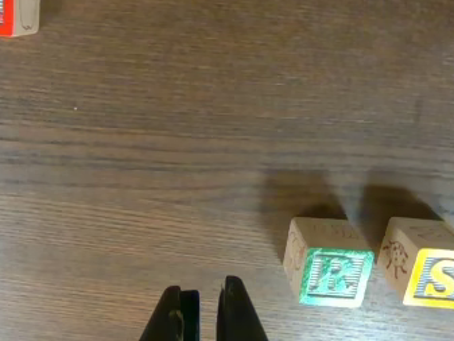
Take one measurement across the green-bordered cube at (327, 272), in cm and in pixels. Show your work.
True size ≈ 4.0 cm
Edges: (325, 304), (331, 220)
Size in the image = √((331 - 325)² + (304 - 220)²) = 84 px
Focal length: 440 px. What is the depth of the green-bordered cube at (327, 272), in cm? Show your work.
Depth = focal length × true size / size in the image = 440 × 4.0 / 84 = 21.0 cm
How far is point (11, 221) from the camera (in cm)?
21.8
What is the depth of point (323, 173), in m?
0.212
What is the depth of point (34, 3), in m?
0.179
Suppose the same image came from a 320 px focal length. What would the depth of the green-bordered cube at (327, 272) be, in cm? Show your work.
Depth = focal length × true size / size in the image = 320 × 4.0 / 84 = 15.2 cm
